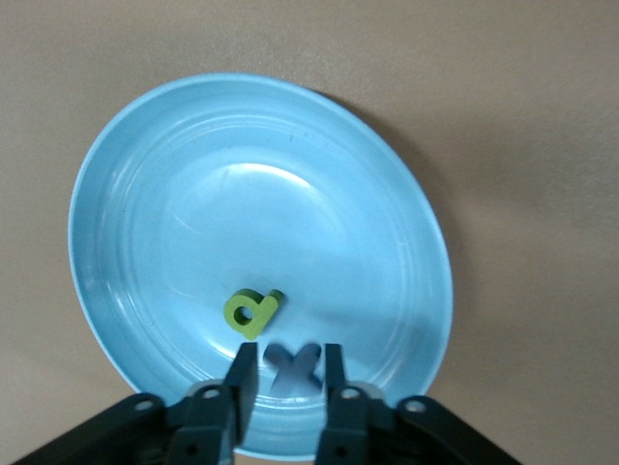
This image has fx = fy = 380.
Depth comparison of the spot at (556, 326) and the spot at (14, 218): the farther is the spot at (14, 218).
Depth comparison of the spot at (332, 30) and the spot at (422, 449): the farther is the spot at (332, 30).
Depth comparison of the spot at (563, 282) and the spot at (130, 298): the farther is the spot at (130, 298).
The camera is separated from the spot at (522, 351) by eighteen centimetres.
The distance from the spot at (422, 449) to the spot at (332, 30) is sixteen centimetres.
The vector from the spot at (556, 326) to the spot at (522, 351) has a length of two centimetres.
